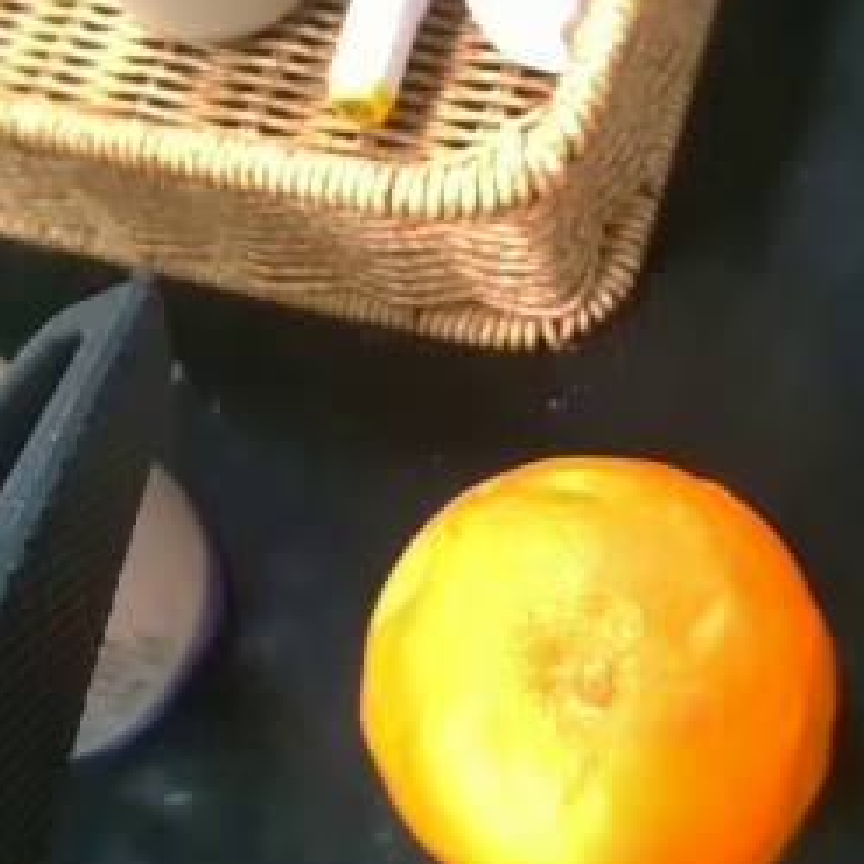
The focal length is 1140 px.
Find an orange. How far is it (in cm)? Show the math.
Position in the image: (599, 687)
Opposite edges: (360, 672), (833, 720)
Apparent size = sqrt((833 - 360)^2 + (720 - 672)^2) = 475 px
Actual size: about 6.8 cm
Distance = focal length * actual size / apparent size = 1140 * 6.8 / 475 = 16.3 cm
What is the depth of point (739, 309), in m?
0.234
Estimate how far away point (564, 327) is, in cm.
23.4
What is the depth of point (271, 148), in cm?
18.9
